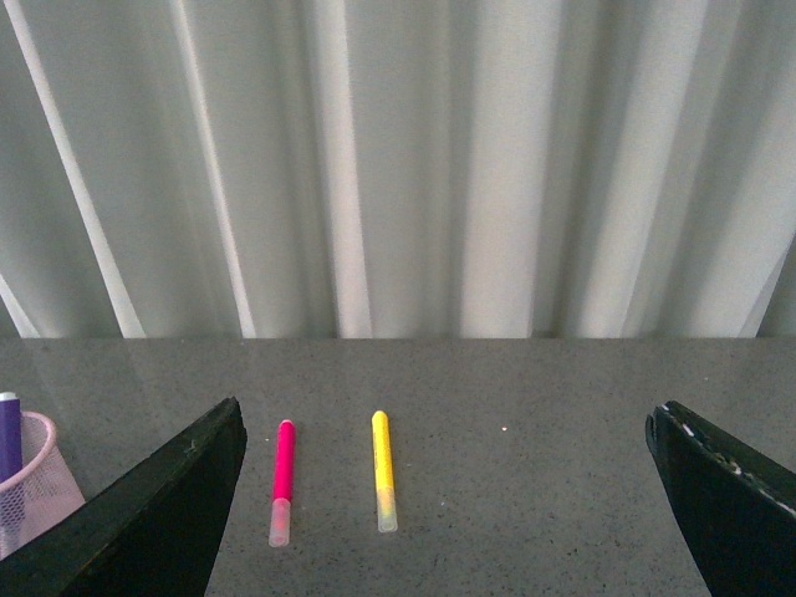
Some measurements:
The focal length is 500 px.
<question>Left or right of the gripper: the yellow marker?</question>
<answer>Left, judging by the image.</answer>
<question>What vertical offset, in the gripper frame, lies between the yellow marker and the gripper's approach axis? No need to be exact.</question>
<answer>28 cm down.</answer>
<question>Does the pink pen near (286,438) lie closer than 20 cm to the tips of the claw?</question>
<answer>Nope</answer>
<question>how much further does the gripper need to advance to be level with the yellow marker
No need to be exact.</question>
<answer>25 cm more.</answer>
